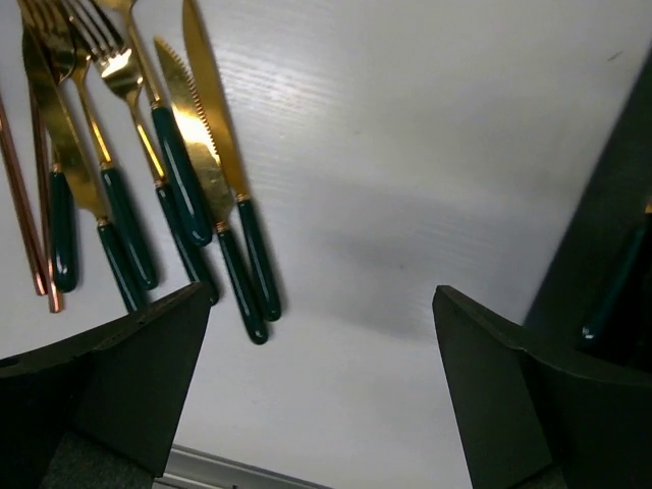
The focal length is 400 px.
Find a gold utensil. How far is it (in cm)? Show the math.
Location: (188, 112)
Opposite edges: (166, 44), (265, 341)
Apparent size = √((265 - 166)² + (341 - 44)²) = 313 px
True size ≈ 18.9 cm
Distance = focal length × true size / apparent size = 400 × 18.9 / 313 = 24.2 cm
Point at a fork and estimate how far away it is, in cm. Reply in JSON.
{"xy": [73, 58], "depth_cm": 22.5}
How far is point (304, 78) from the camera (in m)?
0.222
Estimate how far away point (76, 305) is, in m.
0.278
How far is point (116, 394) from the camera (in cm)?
8.8
